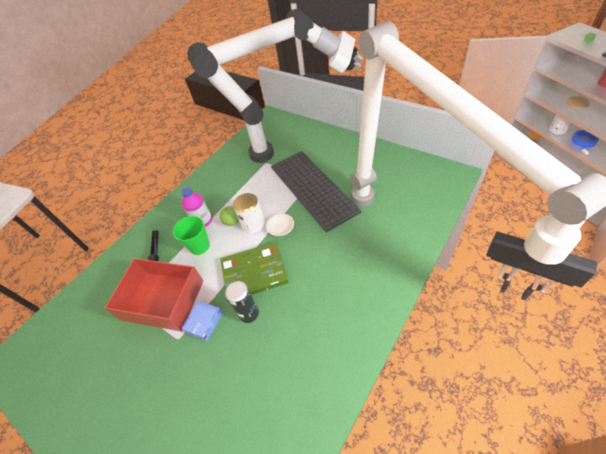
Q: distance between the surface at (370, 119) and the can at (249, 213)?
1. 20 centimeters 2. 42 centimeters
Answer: 2.
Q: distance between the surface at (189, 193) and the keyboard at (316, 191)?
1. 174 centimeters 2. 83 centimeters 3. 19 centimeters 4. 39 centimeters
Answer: 4.
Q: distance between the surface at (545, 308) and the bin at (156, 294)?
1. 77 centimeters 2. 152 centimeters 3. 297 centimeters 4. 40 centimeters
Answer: 2.
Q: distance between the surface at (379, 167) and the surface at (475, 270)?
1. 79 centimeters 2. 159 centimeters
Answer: 1.
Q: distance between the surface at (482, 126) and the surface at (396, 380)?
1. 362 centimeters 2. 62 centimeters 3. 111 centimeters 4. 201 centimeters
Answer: 3.
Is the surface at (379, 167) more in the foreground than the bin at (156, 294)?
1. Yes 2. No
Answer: 2.
